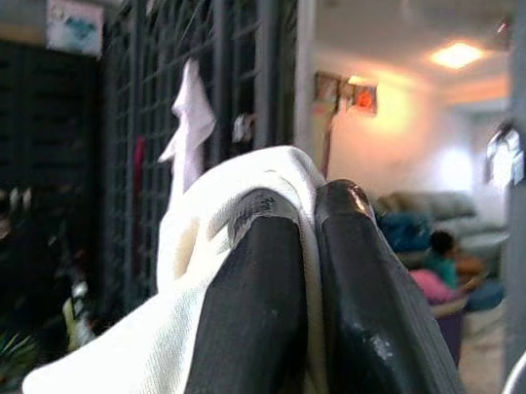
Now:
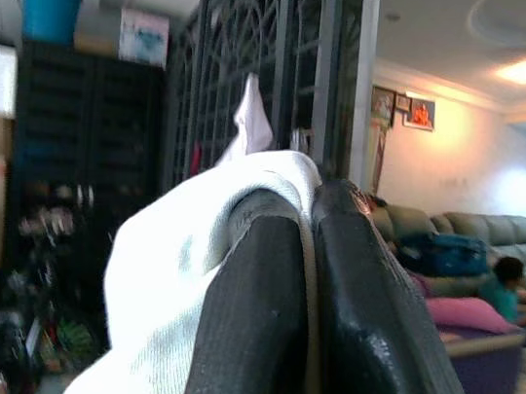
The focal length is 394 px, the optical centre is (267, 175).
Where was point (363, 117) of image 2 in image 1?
[304, 100]
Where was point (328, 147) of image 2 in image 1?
[272, 132]
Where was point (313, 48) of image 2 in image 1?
[251, 33]
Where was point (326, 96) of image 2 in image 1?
[267, 81]
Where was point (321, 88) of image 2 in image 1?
[262, 73]
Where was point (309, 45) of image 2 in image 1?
[247, 30]
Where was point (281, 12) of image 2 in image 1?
out of view
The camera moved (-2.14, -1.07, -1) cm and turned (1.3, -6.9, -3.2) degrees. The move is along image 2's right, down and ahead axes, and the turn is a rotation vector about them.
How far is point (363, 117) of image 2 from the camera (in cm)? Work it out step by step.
In image 1: (304, 100)
Lens distortion: small
Without the rotation = (304, 100) rotated by (-1.3, 6.9, 3.2) degrees = (356, 111)
Shift in x = 356 − 363 = -7 px, too small to triangulate
Depth ≈ 113.6 cm
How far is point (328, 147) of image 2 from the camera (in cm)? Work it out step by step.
In image 1: (272, 132)
Lens distortion: small
Without the rotation = (272, 132) rotated by (-1.3, 6.9, 3.2) degrees = (322, 142)
Shift in x = 322 − 328 = -6 px, too small to triangulate
Depth ≈ 109.6 cm
